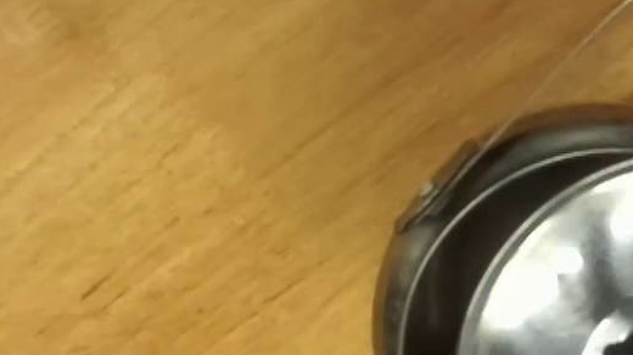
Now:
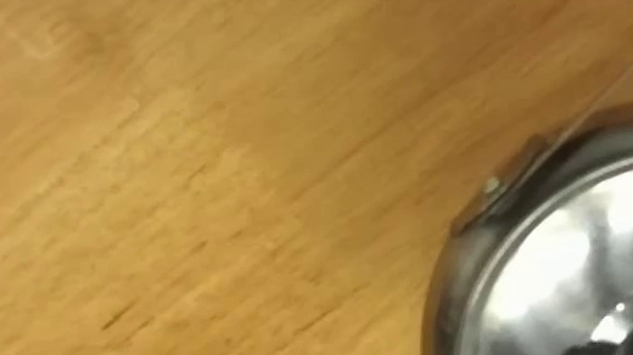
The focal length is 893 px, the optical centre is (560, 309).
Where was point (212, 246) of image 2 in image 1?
[185, 221]
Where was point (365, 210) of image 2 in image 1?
[329, 189]
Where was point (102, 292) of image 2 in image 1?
[81, 263]
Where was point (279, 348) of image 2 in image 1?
[248, 317]
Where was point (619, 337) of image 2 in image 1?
moved
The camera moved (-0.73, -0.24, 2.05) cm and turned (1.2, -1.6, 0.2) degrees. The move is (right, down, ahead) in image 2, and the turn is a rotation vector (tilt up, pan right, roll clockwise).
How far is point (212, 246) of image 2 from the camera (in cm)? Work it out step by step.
In image 1: (185, 221)
Lens distortion: small
Without the rotation = (185, 221) rotated by (-1.2, 1.6, -0.2) degrees = (214, 242)
Disparity in y = 242 - 246 = -4 px, too small to triangulate
Estimated depth: about 24.5 cm
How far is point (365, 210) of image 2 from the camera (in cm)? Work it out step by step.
In image 1: (329, 189)
Lens distortion: small
Without the rotation = (329, 189) rotated by (-1.2, 1.6, -0.2) degrees = (356, 209)
Disparity in x = 356 - 365 = -9 px, too small to triangulate
Estimated depth: about 24.4 cm
